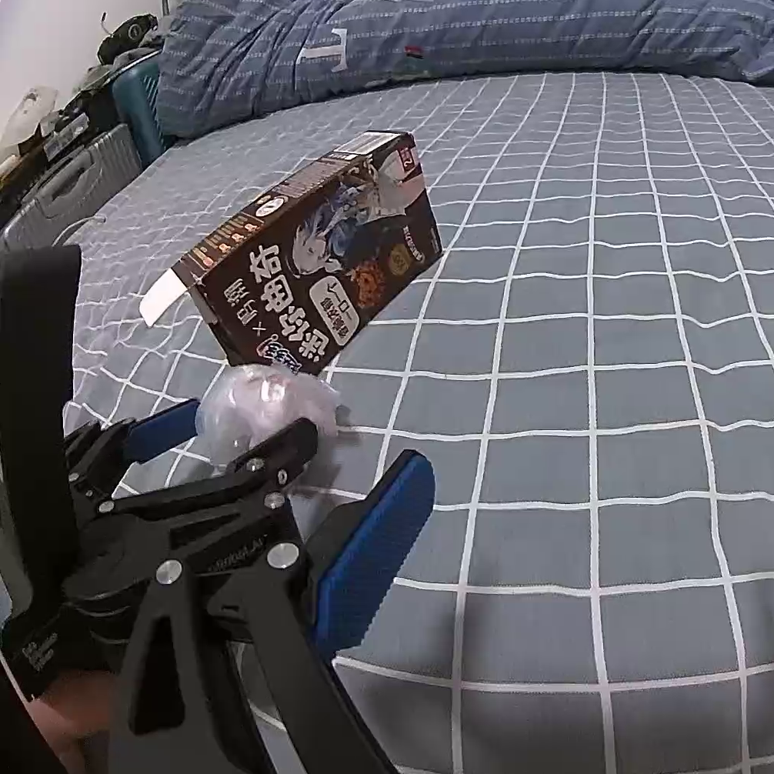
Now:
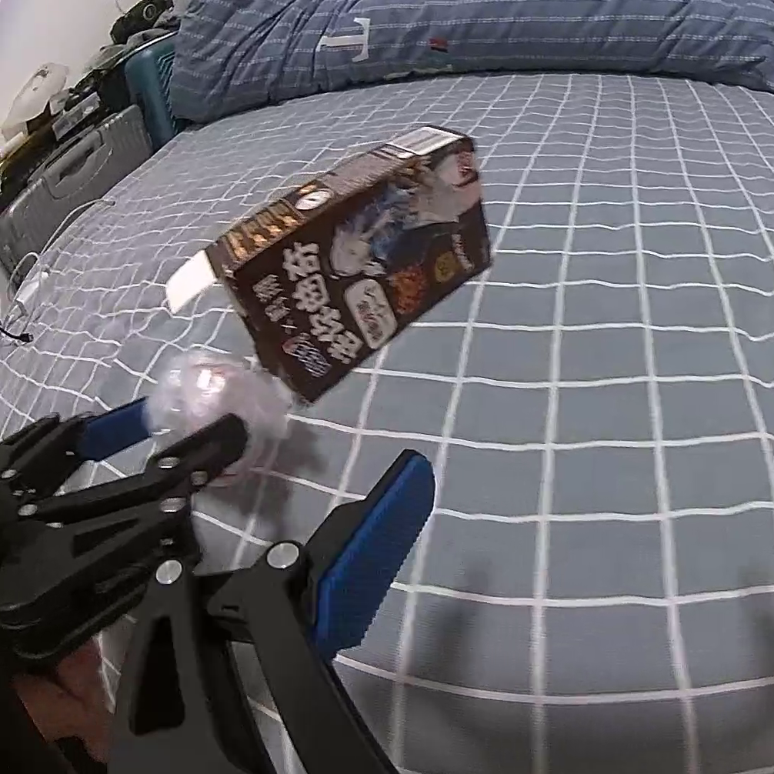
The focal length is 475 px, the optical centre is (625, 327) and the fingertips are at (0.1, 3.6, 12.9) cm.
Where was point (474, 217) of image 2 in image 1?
[420, 209]
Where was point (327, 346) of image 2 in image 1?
[297, 346]
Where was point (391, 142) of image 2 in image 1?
[344, 147]
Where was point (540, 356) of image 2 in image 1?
[485, 348]
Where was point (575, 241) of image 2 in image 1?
[529, 235]
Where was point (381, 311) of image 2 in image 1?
[343, 307]
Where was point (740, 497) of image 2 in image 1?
[677, 486]
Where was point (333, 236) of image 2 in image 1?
[293, 237]
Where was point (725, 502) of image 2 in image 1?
[660, 491]
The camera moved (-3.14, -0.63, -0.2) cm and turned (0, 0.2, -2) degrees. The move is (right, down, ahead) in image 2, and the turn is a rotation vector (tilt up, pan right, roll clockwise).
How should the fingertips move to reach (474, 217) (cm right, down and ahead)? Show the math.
Match in image 1: (420, 209)
Lens distortion: too large to triangulate
Depth ~ 27.6 cm
Right of the camera ~ -9.3 cm
Down from the camera ~ -6.8 cm
Offset = (right, down, depth) - fingertips = (-9.3, -6.8, 27.6) - (0.1, 3.6, 12.9) = (-9.4, -10.4, 14.7) cm
Between the fingers? no
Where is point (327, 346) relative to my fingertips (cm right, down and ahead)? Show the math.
Match in image 1: (297, 346)
Lens distortion: too large to triangulate
Depth ~ 20.9 cm
Right of the camera ~ -15.3 cm
Down from the camera ~ 1.0 cm
Offset = (right, down, depth) - fingertips = (-15.3, 1.0, 20.9) - (0.1, 3.6, 12.9) = (-15.4, -2.6, 8.0) cm
Between the fingers? no
